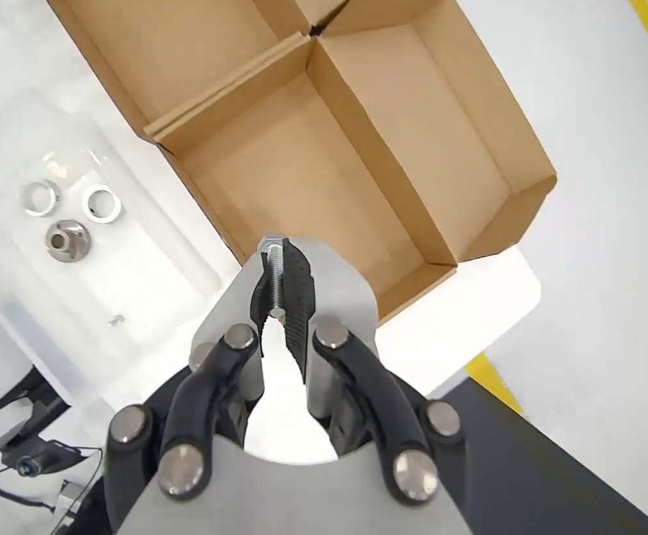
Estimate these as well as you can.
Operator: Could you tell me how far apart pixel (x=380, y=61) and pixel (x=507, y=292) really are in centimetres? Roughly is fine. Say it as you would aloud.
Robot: thirty-seven centimetres
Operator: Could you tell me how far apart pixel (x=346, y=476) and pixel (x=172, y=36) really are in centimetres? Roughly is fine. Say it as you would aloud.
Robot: fifty centimetres
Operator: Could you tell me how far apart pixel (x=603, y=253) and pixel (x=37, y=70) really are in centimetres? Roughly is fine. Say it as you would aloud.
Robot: one hundred eighty-six centimetres
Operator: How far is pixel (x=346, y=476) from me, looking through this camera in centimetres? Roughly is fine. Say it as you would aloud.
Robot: six centimetres
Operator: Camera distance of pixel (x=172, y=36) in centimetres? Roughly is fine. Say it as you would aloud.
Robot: thirty-six centimetres
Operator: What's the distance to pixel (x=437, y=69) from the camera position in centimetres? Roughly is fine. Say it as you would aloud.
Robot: forty-six centimetres
